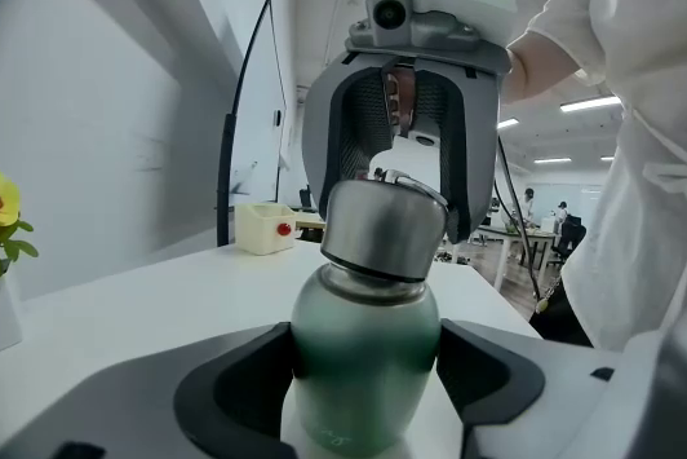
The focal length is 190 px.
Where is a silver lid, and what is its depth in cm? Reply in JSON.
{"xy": [382, 230], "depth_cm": 7.0}
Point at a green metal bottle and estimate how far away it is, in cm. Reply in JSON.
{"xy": [363, 370], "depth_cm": 7.1}
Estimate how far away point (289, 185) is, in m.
4.594
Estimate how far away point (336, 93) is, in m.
0.101
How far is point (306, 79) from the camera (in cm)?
329.7
